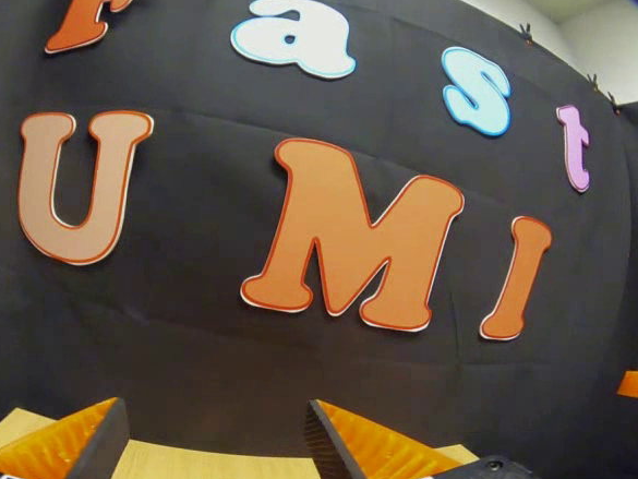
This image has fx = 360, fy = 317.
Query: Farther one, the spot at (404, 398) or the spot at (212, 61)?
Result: The spot at (404, 398)
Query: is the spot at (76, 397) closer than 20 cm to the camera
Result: No
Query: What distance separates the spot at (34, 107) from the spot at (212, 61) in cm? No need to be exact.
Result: 35 cm
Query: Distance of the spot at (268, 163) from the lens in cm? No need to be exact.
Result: 55 cm
